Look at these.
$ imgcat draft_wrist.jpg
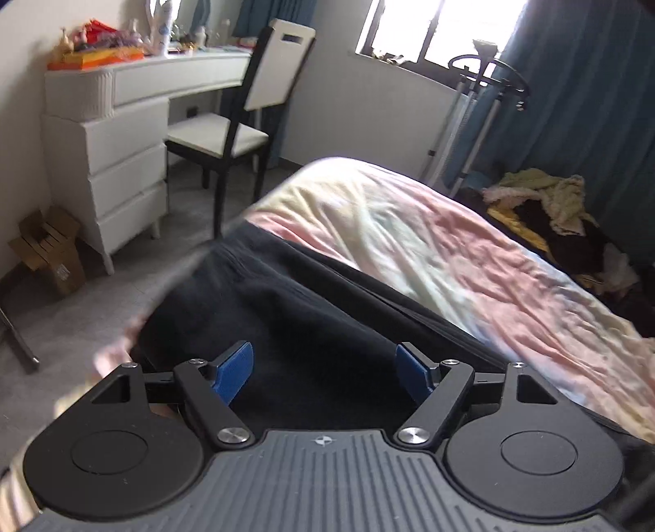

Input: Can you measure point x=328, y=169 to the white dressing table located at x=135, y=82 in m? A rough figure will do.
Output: Around 0.67 meters, point to point.
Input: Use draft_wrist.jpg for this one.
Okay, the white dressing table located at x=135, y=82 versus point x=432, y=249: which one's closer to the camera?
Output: The closer one is point x=432, y=249.
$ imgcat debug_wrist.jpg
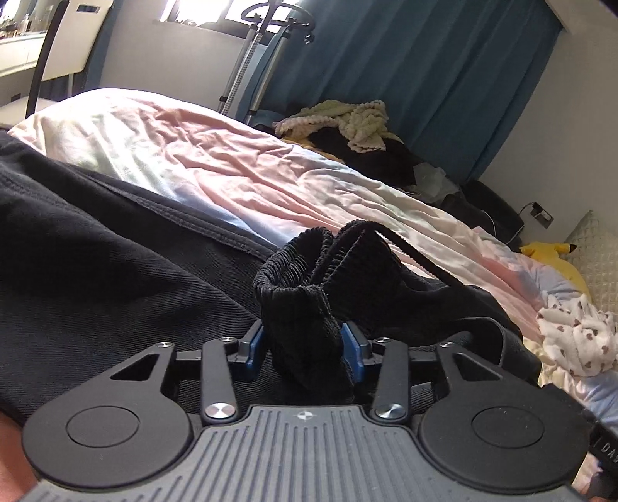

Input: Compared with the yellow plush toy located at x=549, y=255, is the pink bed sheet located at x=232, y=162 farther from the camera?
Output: nope
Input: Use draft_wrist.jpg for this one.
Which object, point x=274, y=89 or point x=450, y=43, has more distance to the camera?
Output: Point x=450, y=43 is further.
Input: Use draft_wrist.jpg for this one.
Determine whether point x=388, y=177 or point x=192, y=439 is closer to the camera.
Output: Point x=192, y=439 is nearer.
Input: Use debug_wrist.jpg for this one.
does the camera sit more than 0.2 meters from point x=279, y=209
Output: yep
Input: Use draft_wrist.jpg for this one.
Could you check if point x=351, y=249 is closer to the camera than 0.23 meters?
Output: nope
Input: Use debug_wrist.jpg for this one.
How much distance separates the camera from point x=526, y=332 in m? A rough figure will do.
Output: Its depth is about 0.48 meters.
